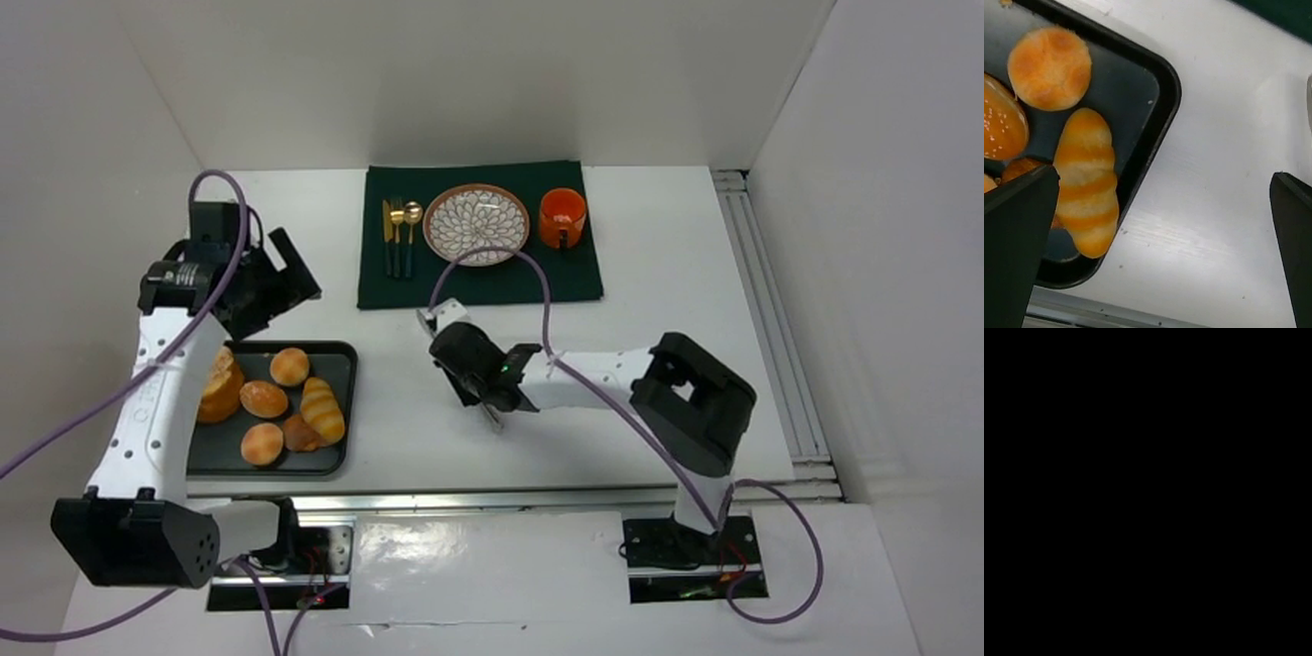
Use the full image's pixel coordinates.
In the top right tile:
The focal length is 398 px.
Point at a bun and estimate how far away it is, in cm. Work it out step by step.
Location: (1049, 66)
Endpoints: (1007, 68), (1091, 68)
Apparent span = 1091 − 1007 = 84 px
Actual span ≈ 6.5 cm
Distance from the camera = focal length × actual span / apparent span = 398 × 6.5 / 84 = 30.8 cm
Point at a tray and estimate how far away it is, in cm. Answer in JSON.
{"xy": [1158, 104], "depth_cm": 37.8}
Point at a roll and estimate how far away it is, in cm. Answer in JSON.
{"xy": [1087, 180], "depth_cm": 33.0}
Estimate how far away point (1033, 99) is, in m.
0.318
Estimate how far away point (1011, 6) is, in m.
0.324
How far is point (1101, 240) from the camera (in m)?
0.346
